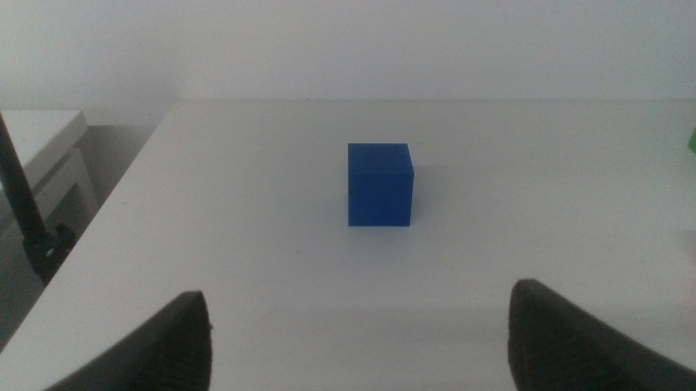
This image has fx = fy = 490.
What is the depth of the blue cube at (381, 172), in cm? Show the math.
Physical size ~ 6.7 cm
Edges: (381, 143), (381, 226)
Size in the image = 226 - 143 = 83 px
Distance = focal length * physical size / size in the image = 490 * 6.7 / 83 = 39.6 cm
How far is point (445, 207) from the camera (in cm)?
42.6
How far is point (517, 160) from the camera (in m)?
0.499
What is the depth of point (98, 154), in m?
0.665
